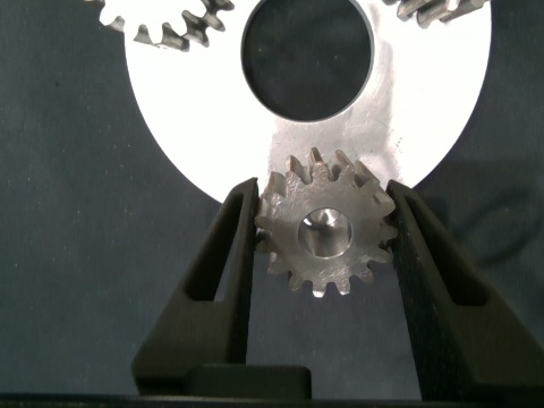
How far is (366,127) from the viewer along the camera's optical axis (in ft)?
0.484

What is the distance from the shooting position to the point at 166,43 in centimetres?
12.4

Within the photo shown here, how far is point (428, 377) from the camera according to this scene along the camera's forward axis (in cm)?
8.1

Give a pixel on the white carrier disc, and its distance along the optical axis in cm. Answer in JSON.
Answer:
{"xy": [188, 115], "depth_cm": 14.8}

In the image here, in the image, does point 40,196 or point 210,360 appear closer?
point 210,360

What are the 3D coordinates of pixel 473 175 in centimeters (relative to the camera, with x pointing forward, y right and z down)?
(15.7, 8.9, -1.3)

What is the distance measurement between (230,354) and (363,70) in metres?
0.120

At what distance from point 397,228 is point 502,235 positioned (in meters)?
0.093

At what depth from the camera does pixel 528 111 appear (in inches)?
5.86

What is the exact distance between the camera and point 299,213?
10.4 cm

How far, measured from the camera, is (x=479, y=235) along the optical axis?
16.6 centimetres

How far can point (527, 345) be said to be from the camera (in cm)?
6.6

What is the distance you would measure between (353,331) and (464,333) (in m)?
0.121

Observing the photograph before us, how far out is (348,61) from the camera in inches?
5.67

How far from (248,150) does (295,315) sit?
0.086 meters

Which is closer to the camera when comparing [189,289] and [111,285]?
[189,289]

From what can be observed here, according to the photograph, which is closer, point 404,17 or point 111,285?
point 404,17

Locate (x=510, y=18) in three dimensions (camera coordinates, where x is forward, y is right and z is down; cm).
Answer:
(13.9, 9.4, -7.3)

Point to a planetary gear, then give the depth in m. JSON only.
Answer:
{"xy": [324, 232], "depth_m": 0.116}
